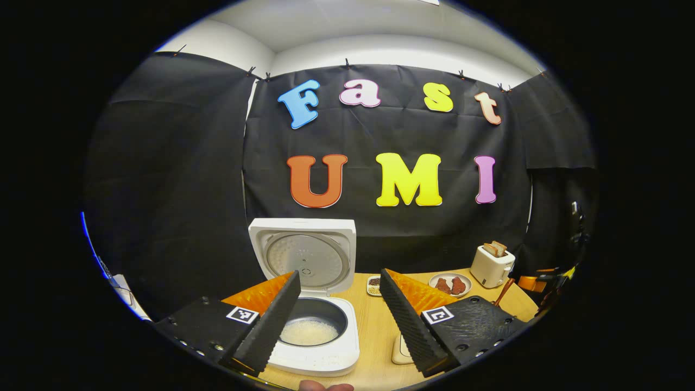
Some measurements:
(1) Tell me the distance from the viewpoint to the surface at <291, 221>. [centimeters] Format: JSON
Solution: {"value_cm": 33.6}
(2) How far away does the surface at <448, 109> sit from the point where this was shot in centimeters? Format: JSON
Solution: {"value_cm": 74.2}
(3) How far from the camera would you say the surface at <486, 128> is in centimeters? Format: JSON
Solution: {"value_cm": 69.5}
